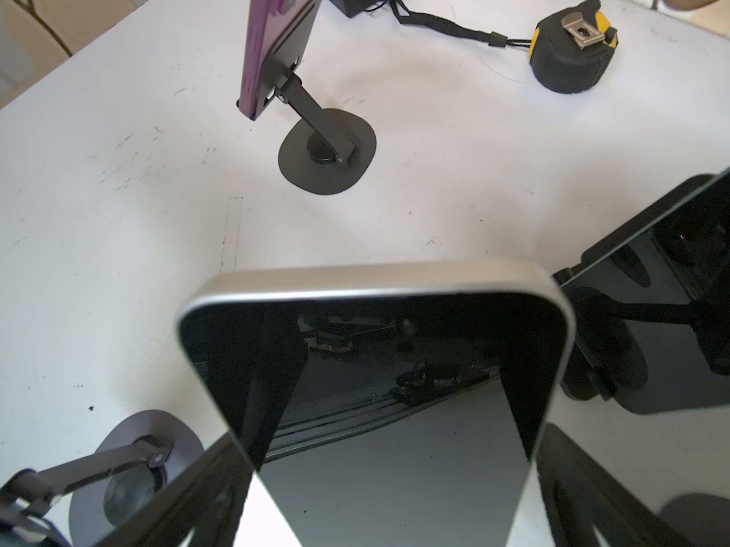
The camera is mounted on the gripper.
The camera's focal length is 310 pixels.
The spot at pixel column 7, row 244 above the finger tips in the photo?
Yes.
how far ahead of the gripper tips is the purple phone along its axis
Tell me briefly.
The purple phone is 11.5 cm ahead.
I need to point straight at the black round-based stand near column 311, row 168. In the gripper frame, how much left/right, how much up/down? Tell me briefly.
The gripper should go 6.8 cm left and 3.9 cm up.
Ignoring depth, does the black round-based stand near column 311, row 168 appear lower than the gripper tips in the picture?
No.
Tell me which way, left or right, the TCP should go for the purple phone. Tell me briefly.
I'm going with left.
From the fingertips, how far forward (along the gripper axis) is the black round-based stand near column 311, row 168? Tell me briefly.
21.0 cm more.
